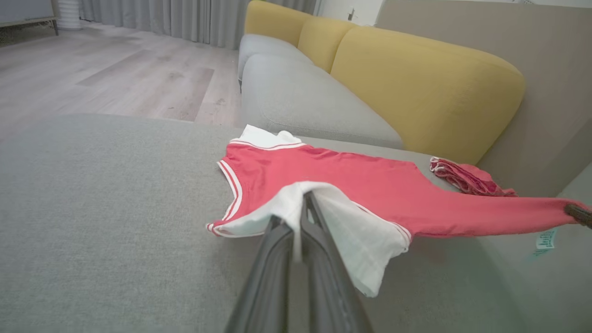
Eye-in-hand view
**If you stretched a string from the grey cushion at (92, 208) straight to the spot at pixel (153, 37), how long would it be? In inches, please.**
Approx. 135.5 in.

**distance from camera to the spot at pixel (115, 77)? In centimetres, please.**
Approx. 148.2 cm.

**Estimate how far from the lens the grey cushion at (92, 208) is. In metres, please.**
Approx. 0.249 m.

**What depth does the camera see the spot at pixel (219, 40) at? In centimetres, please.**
Approx. 319.6 cm.

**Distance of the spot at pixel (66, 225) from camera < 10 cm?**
Nope.

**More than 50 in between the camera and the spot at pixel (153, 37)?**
Yep.

